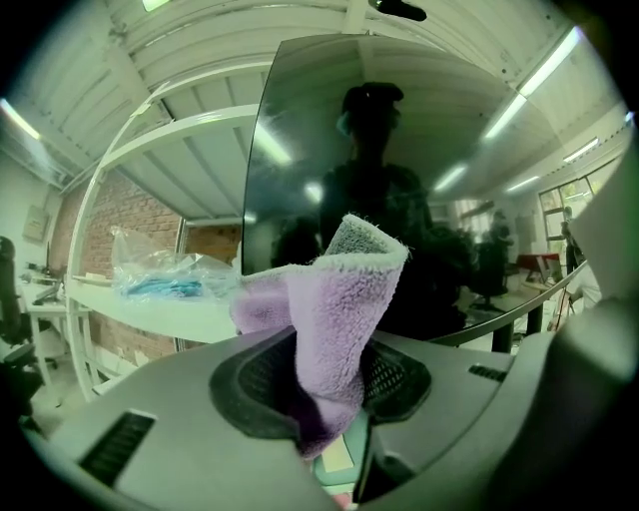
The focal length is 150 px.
What's the distance from my viewpoint to the cloth located at (334, 305)? Use centimeters. 5.6 cm.
Pixel (234, 193) or pixel (325, 186): which one is farther away from the camera? Pixel (234, 193).
how far away is the cloth located at (334, 305) from pixel (371, 319)
Use centimeters. 1.9 cm.
What is the direct line distance between pixel (366, 281) and pixel (234, 193)? Use centimeters. 69.5 cm.
Of pixel (274, 149) and pixel (366, 281), is the latter farther from the camera? True or false? False.
Give me the range from the camera to pixel (235, 173). Use centimeters. 45.0 cm.
What's the distance between pixel (262, 257) and pixel (325, 186)? Use centimeters. 8.1 cm.
Quick one: depth of pixel (262, 257)? Use centimeters. 12.0 cm.
